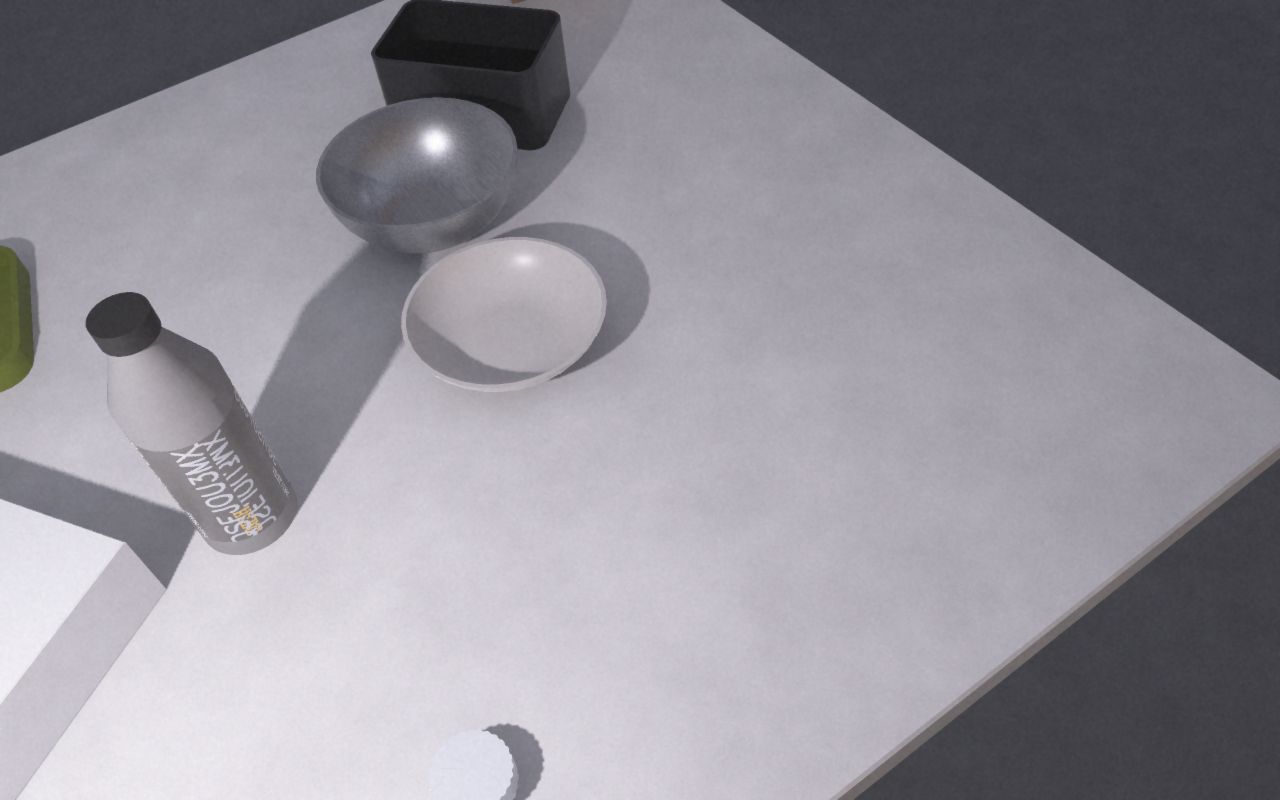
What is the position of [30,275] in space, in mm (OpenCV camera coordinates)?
(-451, -92, 778)

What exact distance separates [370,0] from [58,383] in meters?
1.702

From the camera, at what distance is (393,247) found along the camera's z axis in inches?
28.60

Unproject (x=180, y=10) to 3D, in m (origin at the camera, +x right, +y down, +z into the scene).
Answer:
(-0.967, -0.820, 2.214)

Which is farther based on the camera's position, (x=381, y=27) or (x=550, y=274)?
(x=381, y=27)

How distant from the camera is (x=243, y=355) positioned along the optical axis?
0.715m

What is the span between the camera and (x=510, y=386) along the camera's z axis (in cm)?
64.3

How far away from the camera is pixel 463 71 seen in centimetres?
78.8

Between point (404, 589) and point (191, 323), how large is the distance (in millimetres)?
280

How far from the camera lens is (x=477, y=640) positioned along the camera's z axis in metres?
0.574

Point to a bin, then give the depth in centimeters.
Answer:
(483, 48), 87.0 centimeters

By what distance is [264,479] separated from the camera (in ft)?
1.940

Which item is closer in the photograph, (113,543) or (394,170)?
(113,543)

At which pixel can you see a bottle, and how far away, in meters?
[191, 428], 0.529 meters

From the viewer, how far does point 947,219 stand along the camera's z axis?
2.475ft

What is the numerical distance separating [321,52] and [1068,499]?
0.725 meters

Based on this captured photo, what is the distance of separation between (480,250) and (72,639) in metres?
0.343

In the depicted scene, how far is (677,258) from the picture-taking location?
0.747 m

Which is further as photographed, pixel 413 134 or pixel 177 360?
pixel 413 134
